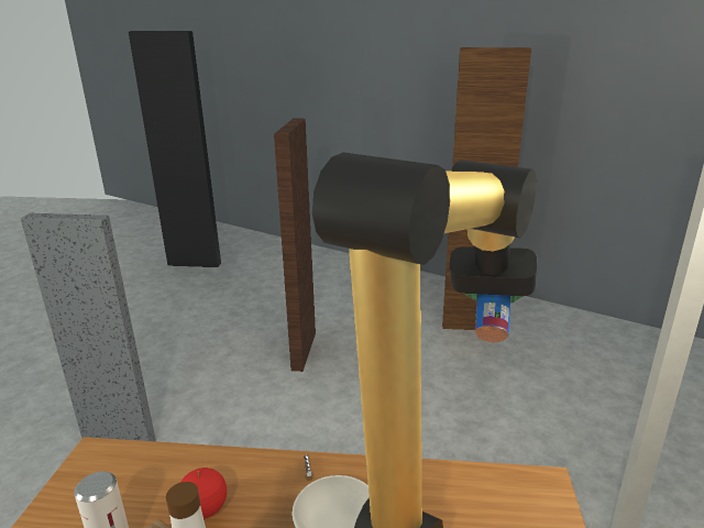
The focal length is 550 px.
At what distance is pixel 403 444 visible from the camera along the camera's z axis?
0.582m

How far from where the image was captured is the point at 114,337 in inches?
81.27

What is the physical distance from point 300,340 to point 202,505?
183.8 cm

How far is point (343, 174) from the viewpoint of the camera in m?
0.456

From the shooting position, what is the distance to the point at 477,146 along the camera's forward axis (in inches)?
104.68

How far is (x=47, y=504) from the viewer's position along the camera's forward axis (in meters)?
0.908

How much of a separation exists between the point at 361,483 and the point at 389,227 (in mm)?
593

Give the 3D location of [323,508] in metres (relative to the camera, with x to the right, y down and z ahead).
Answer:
(-0.044, 0.391, 0.881)

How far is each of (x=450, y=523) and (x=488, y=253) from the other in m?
0.435

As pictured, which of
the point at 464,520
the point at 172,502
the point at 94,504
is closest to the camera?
the point at 172,502

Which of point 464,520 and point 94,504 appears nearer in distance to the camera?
point 94,504

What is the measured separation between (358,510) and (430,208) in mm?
609

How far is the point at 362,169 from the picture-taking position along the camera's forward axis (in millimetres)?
454

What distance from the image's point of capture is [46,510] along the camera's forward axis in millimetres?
896

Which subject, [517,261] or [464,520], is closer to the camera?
[517,261]

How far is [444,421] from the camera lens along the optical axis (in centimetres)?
240.0

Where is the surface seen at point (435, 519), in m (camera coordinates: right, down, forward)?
(0.105, 0.322, 0.690)

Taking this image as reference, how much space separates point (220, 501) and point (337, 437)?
1521mm

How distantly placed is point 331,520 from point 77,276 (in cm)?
149.8

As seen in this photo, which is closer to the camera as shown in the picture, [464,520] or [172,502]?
[172,502]

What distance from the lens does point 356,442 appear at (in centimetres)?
229.5

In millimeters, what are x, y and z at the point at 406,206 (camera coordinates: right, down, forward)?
(42, -45, 423)

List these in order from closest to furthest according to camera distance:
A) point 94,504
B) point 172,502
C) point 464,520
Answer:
1. point 172,502
2. point 94,504
3. point 464,520
